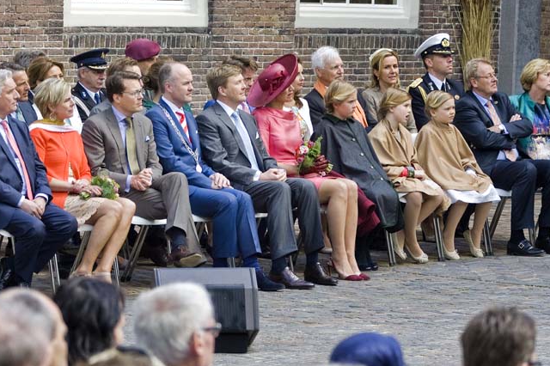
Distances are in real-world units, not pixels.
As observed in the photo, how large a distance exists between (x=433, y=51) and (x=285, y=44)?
15.8 feet

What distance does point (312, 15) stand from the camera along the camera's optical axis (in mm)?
30015

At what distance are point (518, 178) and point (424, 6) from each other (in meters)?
8.68

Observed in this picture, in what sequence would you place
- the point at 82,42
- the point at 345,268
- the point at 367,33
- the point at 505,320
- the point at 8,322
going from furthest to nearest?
the point at 367,33 → the point at 82,42 → the point at 345,268 → the point at 505,320 → the point at 8,322

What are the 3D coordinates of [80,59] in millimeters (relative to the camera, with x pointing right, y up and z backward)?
(-1499, 950, -21352)

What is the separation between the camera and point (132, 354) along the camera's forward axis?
7.14 meters

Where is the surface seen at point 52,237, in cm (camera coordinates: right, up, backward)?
(-141, -35, -1760)

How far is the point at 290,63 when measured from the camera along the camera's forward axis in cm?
2163

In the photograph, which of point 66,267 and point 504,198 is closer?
point 66,267

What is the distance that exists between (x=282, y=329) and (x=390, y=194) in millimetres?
4993

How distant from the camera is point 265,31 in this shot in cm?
2887

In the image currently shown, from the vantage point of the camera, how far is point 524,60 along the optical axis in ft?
113

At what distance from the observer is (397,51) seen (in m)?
31.2

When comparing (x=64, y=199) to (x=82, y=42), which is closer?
(x=64, y=199)

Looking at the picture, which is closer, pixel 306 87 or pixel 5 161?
pixel 5 161

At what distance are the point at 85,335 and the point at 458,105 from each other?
15.4 meters

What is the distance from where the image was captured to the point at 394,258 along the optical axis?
22.2 meters

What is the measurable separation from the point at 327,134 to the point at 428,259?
1731 millimetres

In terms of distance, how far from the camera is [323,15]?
30.2 meters

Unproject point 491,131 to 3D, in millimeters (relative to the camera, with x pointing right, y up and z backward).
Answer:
(1844, 442, -23583)

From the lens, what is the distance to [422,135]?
22905mm

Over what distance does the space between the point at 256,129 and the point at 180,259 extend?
2197mm

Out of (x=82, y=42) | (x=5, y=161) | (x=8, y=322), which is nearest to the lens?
(x=8, y=322)
